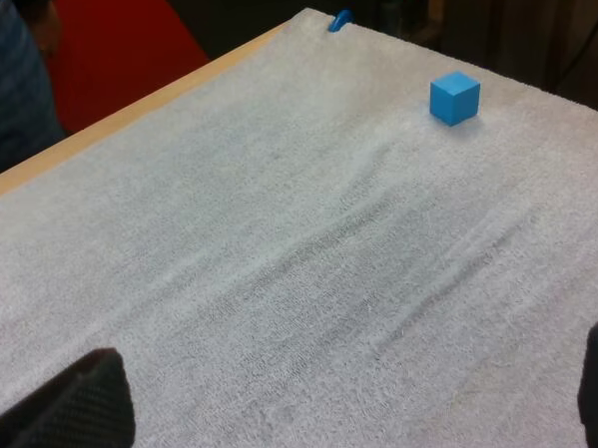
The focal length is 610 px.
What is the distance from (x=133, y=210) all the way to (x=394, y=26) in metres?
0.681

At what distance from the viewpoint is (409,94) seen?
0.746 m

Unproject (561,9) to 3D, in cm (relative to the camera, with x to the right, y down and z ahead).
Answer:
(64.8, -53.0, 150.3)

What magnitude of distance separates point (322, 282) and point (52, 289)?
0.249 m

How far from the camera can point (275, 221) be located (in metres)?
0.607

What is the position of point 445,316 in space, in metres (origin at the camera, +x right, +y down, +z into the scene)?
(0.122, 0.077, 0.501)

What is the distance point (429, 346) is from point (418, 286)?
63 mm

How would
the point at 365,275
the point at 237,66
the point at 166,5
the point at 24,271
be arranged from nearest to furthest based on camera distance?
the point at 365,275, the point at 24,271, the point at 237,66, the point at 166,5

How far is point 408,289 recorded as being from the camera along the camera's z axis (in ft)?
1.725

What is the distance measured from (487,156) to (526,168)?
43mm

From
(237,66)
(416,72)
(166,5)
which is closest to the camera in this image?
(416,72)

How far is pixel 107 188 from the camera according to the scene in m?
0.672

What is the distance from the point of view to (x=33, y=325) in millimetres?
542

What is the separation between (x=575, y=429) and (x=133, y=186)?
0.486 metres

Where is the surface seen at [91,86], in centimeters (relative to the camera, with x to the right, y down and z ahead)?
(-35.6, -23.7, 107.2)

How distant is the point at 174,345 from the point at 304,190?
8.53 inches

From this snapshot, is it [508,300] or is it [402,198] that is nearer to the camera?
[508,300]

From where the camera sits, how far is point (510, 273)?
0.527 metres

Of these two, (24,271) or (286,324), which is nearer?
(286,324)

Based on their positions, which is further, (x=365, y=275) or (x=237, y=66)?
(x=237, y=66)

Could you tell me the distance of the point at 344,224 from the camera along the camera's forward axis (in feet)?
1.946

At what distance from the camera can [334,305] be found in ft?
1.711

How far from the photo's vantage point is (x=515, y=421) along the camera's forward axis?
0.429m
